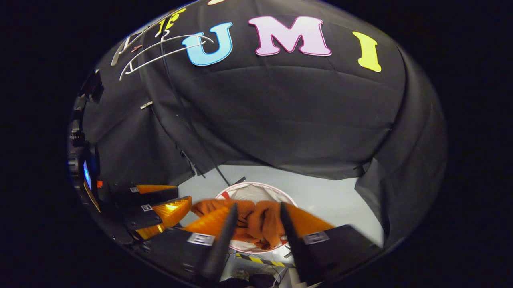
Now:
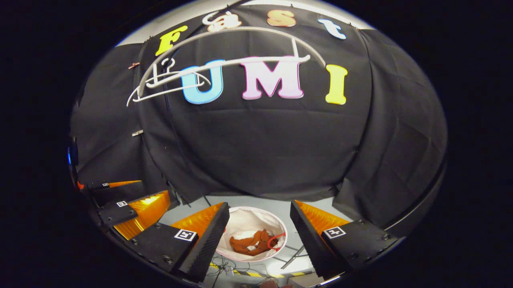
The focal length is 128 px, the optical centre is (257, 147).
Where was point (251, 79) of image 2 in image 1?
[265, 35]
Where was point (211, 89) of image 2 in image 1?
[219, 49]
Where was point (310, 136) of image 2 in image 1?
[341, 102]
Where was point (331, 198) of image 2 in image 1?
[355, 179]
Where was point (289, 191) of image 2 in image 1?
[311, 165]
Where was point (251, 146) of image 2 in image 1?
[269, 109]
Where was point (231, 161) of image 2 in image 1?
[248, 127]
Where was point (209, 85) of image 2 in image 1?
[216, 45]
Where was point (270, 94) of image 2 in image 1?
[290, 50]
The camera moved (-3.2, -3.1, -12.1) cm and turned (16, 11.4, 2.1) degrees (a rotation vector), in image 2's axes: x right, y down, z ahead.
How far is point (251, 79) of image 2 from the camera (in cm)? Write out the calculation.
In image 1: (265, 35)
Lens distortion: too large to triangulate
Depth by eye ≈ 59.3 cm
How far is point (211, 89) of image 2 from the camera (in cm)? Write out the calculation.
In image 1: (219, 49)
Lens distortion: too large to triangulate
Depth by eye ≈ 61.4 cm
